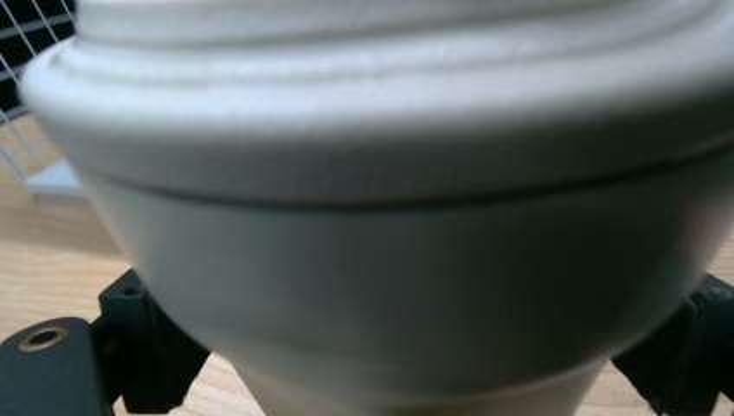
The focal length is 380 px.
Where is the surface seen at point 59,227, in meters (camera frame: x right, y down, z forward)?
(-0.228, 0.015, 0.278)

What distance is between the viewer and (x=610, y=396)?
0.477ft

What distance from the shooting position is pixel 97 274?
230 millimetres

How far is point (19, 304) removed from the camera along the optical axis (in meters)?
0.219

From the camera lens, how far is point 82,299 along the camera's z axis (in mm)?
216

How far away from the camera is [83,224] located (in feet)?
0.911

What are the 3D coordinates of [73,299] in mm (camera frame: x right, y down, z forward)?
(-170, 53, 217)

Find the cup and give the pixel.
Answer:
[390, 215]

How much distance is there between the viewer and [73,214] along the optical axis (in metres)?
0.291

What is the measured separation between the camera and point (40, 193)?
32.4cm

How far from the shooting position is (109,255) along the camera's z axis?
0.800 feet
